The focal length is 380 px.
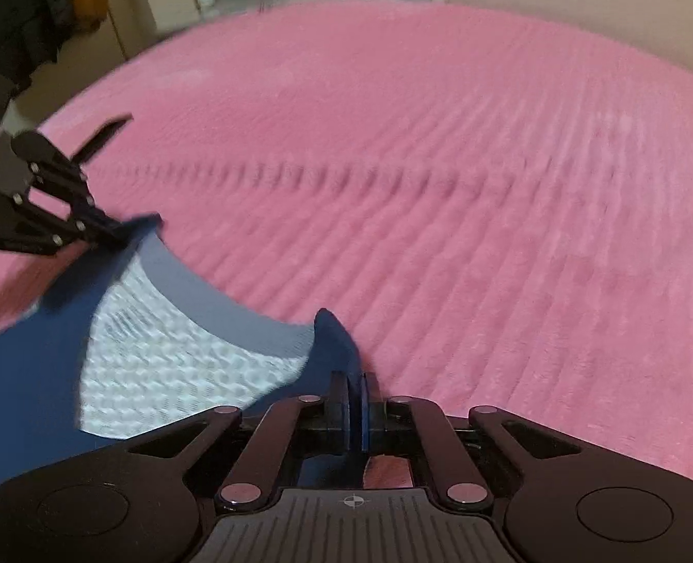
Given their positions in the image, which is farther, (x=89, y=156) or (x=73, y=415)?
(x=89, y=156)

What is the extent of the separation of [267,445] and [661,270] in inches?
8.93

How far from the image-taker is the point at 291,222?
0.244 metres

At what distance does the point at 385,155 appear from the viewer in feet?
0.900

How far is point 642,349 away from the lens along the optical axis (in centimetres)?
14.5

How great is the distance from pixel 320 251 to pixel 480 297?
0.094 meters

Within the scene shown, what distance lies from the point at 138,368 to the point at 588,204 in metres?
0.296

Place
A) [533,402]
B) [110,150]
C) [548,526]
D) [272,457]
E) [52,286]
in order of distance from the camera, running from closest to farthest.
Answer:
[548,526] → [272,457] → [533,402] → [52,286] → [110,150]

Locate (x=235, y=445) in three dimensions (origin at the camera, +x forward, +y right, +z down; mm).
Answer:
(80, -26, 37)

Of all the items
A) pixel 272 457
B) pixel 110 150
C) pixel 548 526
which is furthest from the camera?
pixel 110 150

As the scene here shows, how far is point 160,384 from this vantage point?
0.184 metres

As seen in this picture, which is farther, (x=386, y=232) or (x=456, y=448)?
(x=386, y=232)

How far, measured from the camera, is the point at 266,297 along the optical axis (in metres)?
0.208

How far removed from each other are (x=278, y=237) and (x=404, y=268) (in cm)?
8.4

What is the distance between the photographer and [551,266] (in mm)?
187

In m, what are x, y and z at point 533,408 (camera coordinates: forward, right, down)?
(0.142, 0.079, 0.054)

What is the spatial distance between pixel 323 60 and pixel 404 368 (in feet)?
1.414

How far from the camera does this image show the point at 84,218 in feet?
0.795

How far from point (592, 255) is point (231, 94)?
42.3 cm

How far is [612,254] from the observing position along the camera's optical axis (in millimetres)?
183

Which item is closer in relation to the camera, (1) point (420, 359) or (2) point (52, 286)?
(1) point (420, 359)

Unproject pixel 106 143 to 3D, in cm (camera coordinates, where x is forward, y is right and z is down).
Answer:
(42.8, -33.1, -19.1)

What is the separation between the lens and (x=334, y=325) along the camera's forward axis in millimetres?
185
